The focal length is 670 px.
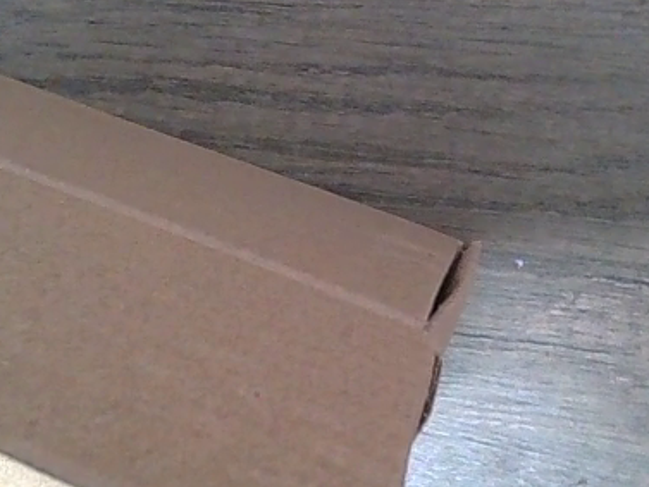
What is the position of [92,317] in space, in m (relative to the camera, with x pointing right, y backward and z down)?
(-0.034, -0.100, 0.011)

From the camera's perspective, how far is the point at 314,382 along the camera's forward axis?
3.72 inches

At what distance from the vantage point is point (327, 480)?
0.08m

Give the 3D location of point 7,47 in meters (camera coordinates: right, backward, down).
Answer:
(-0.094, -0.209, -0.058)

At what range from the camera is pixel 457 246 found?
17.6 centimetres

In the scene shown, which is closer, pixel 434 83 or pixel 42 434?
pixel 42 434

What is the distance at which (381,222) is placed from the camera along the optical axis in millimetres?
175

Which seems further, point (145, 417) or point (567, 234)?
point (567, 234)

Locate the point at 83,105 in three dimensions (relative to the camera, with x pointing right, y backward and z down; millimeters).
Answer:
(-70, -204, -40)

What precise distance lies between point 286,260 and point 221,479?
53 millimetres

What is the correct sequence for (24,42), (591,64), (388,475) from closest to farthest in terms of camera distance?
(388,475) < (591,64) < (24,42)

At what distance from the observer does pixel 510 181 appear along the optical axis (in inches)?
7.06

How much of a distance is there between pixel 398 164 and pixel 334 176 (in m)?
0.02

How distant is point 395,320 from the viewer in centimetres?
11.2

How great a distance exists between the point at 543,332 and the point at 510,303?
1.2 centimetres

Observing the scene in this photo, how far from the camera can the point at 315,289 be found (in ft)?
0.38

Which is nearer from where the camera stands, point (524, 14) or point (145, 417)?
point (145, 417)

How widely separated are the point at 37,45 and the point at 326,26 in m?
0.09

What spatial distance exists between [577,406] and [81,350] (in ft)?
0.45

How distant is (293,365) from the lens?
0.10 metres

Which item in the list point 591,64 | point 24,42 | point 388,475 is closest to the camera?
point 388,475

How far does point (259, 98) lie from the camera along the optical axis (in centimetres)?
19.3
